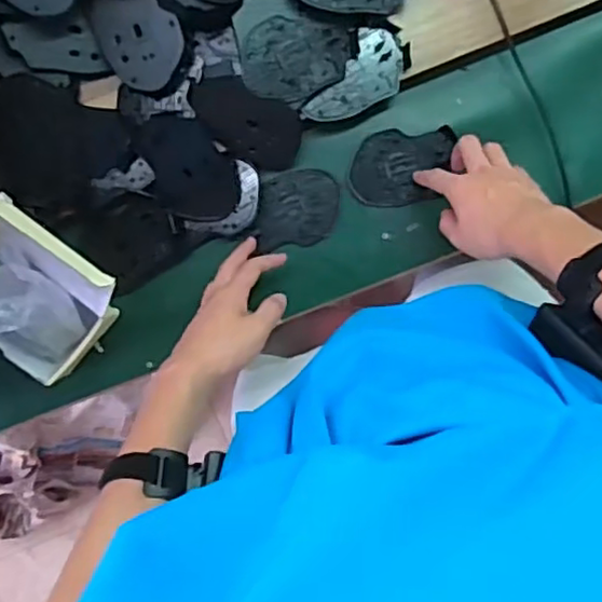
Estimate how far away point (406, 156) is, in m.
0.708
